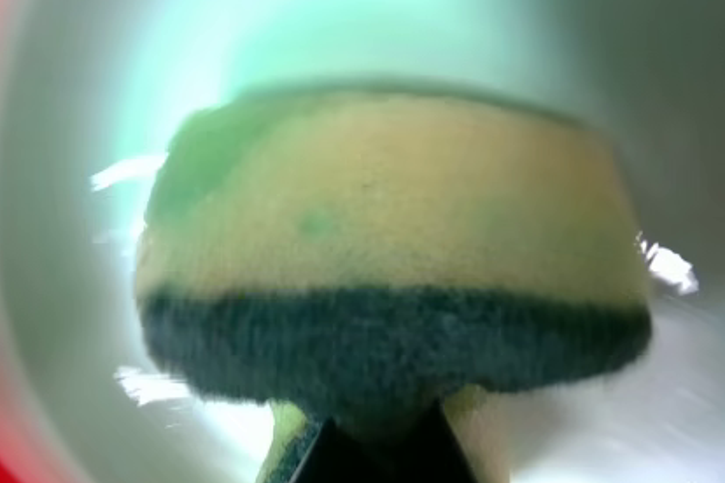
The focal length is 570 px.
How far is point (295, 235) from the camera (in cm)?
7.6
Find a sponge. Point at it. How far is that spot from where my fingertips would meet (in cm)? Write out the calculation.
Where the fingertips would meet: at (384, 424), depth ≈ 9.5 cm
Sponge: at (391, 268), depth ≈ 7.5 cm
Forward = object depth − fingertip depth = 7.5 − 9.5 = -2.0 cm
Right of the fingertips ≈ 0.1 cm
Down from the fingertips ≈ -2.8 cm
Distance = √(forward² + right² + down²) = √((-2.0)² + 0.1² + (-2.8)²) = 3.4 cm
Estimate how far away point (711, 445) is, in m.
0.109
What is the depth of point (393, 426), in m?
0.079
